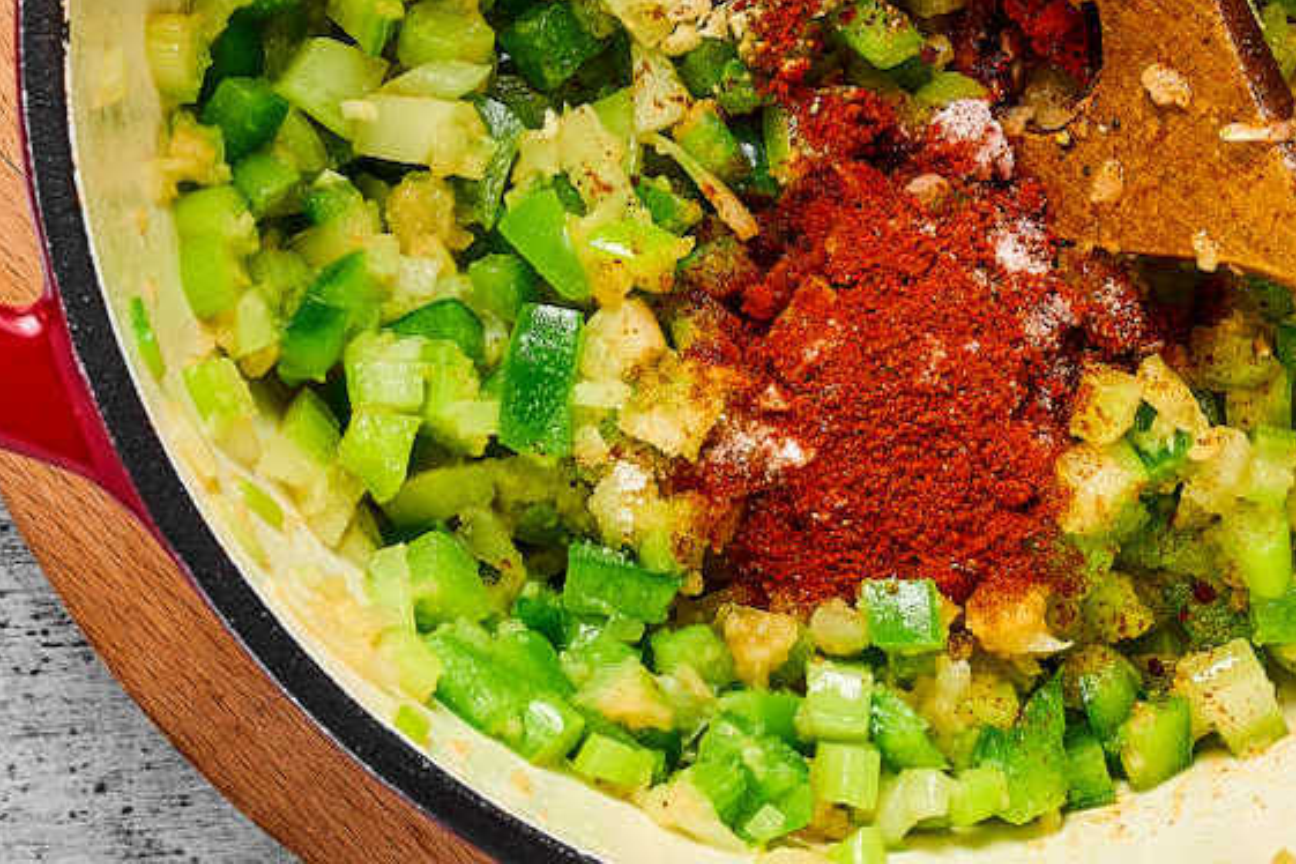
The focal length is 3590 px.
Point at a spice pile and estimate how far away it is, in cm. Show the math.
Pixel: (906, 361)
Endpoints: (851, 594), (962, 100)
Size in pixels = sqrt((962 - 851)^2 + (594 - 100)^2) = 506 px
Actual size ≈ 7.4 cm
Depth = focal length * actual size / size in pixels = 3590 * 7.4 / 506 = 52.5 cm
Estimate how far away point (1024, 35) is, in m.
0.554
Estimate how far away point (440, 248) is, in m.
0.540
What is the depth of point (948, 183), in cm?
53.8
